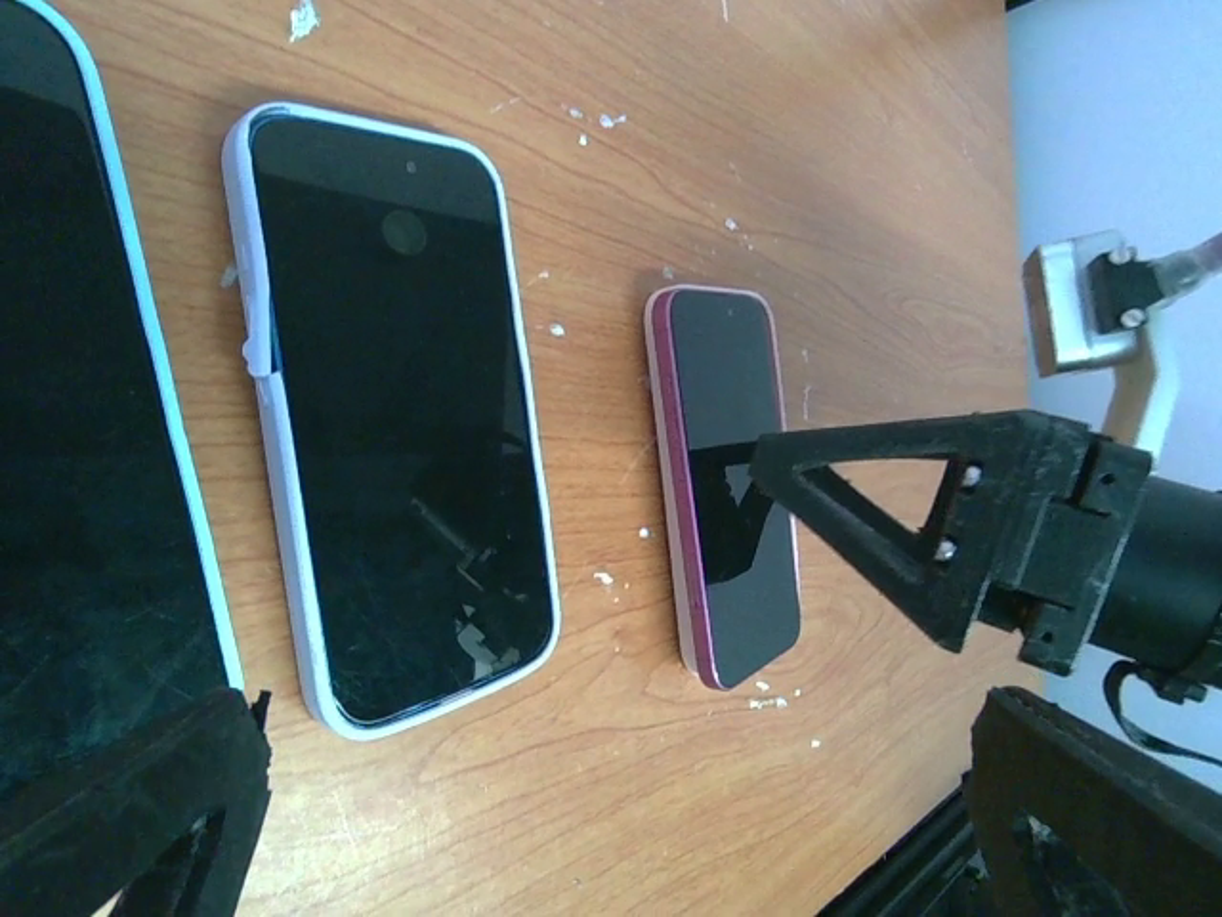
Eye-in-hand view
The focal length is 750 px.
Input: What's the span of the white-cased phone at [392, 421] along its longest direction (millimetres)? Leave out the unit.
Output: 152
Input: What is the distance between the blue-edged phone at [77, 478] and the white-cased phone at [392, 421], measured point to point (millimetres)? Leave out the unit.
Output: 68
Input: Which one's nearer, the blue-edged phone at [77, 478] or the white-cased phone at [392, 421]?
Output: blue-edged phone
